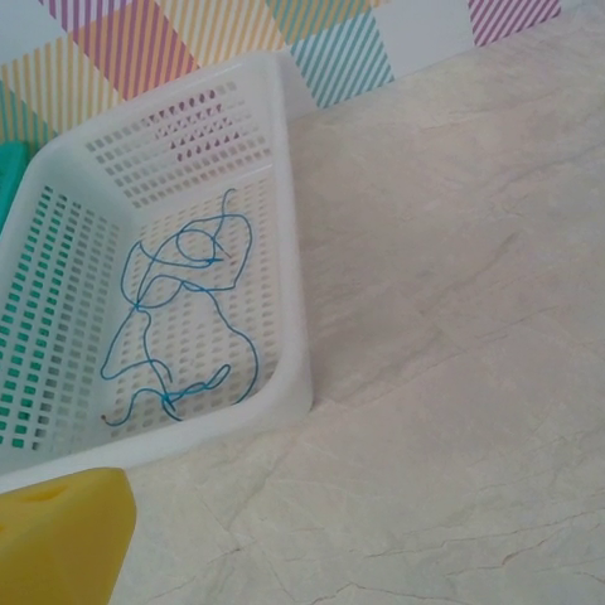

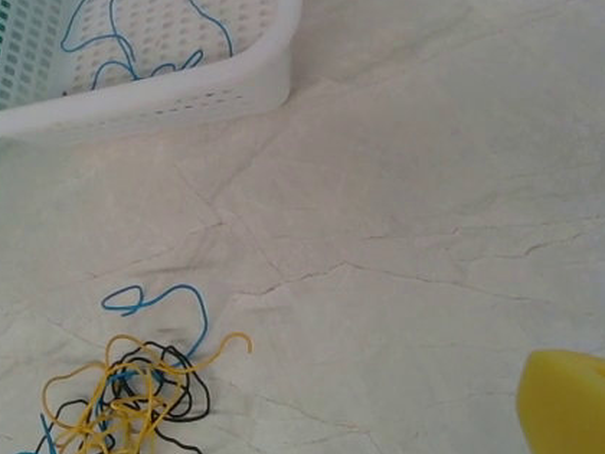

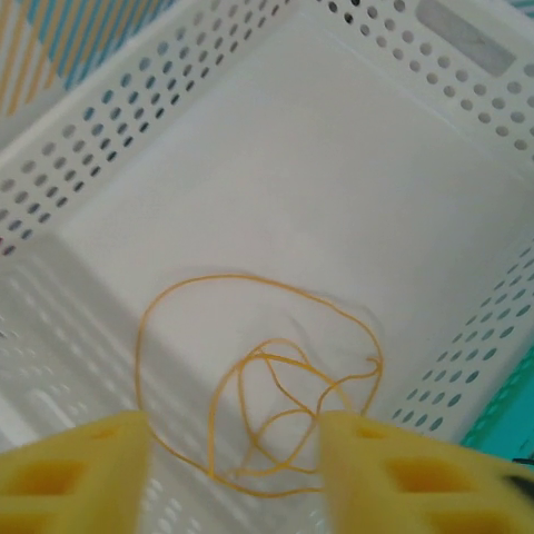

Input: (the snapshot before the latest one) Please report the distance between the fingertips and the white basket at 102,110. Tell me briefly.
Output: 21.7 centimeters from the fingertips.
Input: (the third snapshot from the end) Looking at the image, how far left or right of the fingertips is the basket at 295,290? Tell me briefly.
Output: 4.5 centimeters left, approximately.
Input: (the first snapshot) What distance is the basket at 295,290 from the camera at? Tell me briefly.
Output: Estimated at 28.2 centimeters.
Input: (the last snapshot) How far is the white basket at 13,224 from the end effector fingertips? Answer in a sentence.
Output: It measures 22.1 centimeters.
